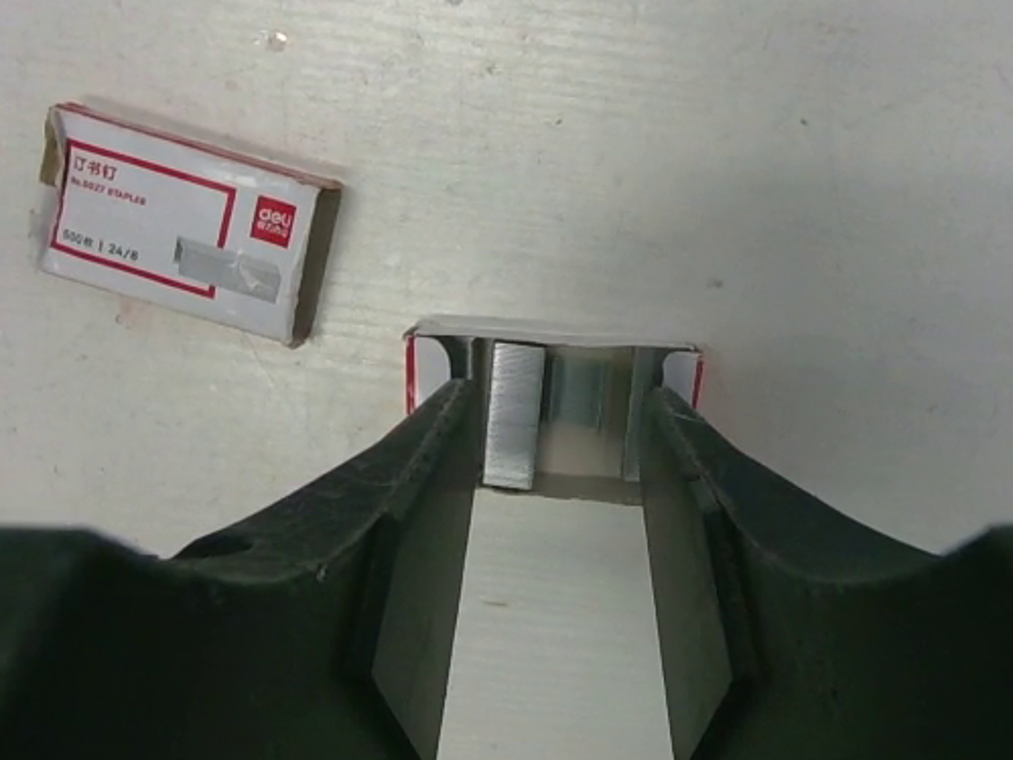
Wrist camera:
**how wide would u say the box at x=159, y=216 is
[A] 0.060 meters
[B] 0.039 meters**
B

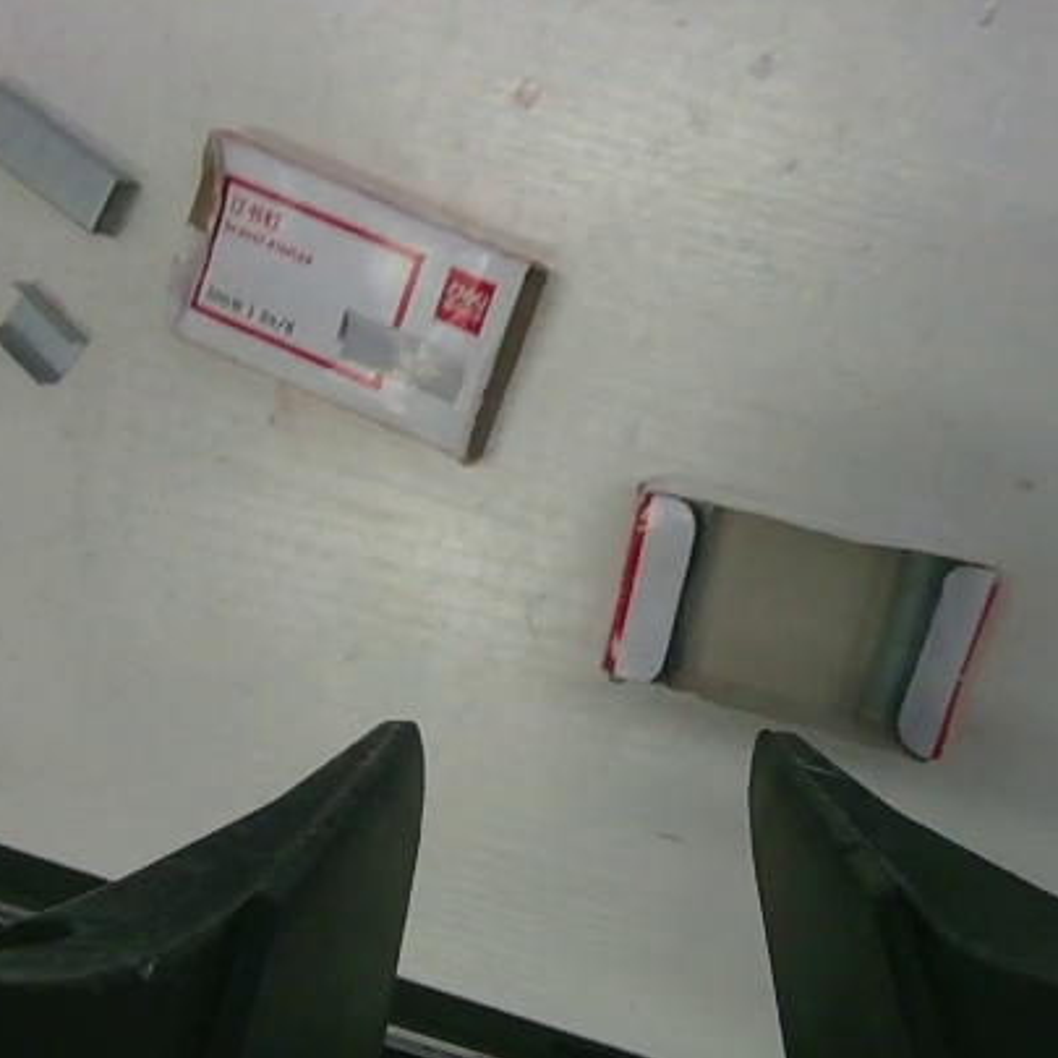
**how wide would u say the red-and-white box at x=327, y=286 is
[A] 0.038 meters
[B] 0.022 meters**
A

